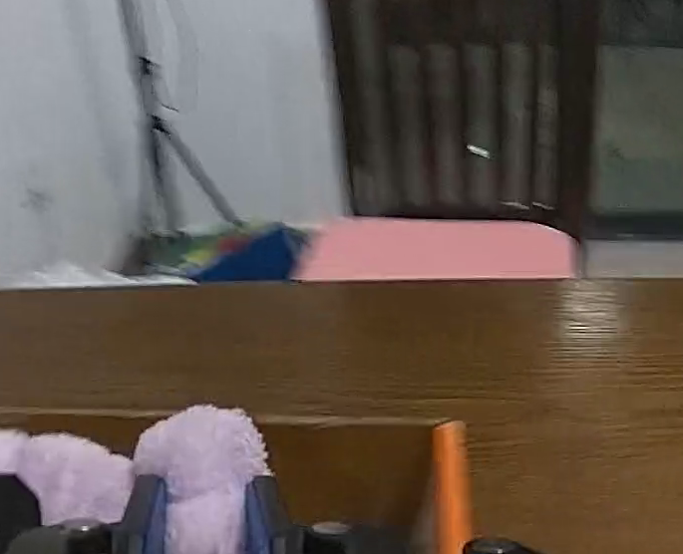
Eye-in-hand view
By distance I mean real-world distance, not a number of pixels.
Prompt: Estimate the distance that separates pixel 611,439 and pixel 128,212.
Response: A string stretched from pixel 611,439 to pixel 128,212 would measure 68.2 inches.

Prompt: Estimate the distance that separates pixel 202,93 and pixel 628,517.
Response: A string stretched from pixel 202,93 to pixel 628,517 would measure 63.3 inches.

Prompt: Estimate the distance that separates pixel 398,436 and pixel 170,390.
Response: A string stretched from pixel 398,436 to pixel 170,390 would measure 6.7 inches.

